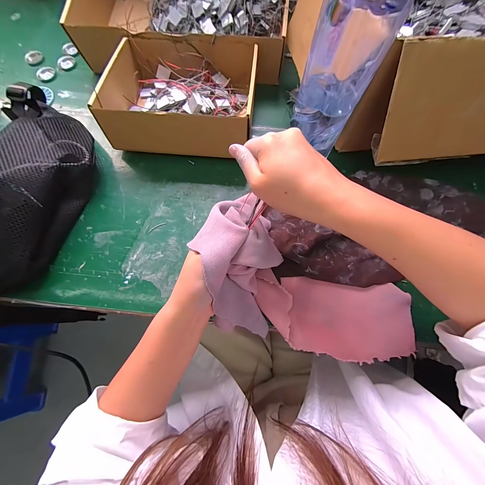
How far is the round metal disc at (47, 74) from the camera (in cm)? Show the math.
Opposite edges: (35, 74), (55, 74)
True size ~ 3.7 cm
Size in the image = 55 - 35 = 20 px
Focal length ~ 230 px
Depth = focal length * true size / size in the image = 230 * 3.7 / 20 = 42.5 cm
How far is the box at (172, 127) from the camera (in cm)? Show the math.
Opposite edges: (87, 102), (254, 101)
True size ~ 25.2 cm
Size in the image = sqrt((254 - 87)**2 + (102 - 101)**2) = 167 px
Depth = focal length * true size / size in the image = 230 * 25.2 / 167 = 34.7 cm
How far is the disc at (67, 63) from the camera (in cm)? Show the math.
Opposite edges: (57, 63), (76, 63)
True size ~ 3.6 cm
Size in the image = 76 - 57 = 19 px
Depth = focal length * true size / size in the image = 230 * 3.6 / 19 = 43.6 cm
